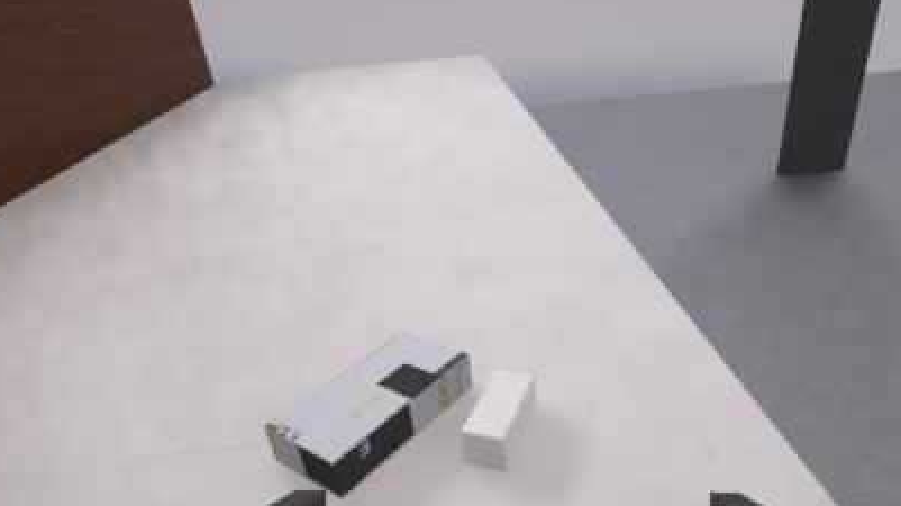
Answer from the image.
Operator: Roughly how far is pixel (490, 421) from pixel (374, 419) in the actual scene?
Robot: 56 mm
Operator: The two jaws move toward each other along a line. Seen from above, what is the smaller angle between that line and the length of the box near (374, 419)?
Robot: 56°
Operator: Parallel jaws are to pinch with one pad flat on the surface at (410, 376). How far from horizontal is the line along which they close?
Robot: 90°
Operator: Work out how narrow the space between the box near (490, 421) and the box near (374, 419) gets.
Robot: 20 mm
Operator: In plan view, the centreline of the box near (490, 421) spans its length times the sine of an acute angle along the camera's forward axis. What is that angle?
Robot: 66°
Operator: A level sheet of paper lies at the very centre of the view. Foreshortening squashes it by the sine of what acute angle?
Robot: 24°
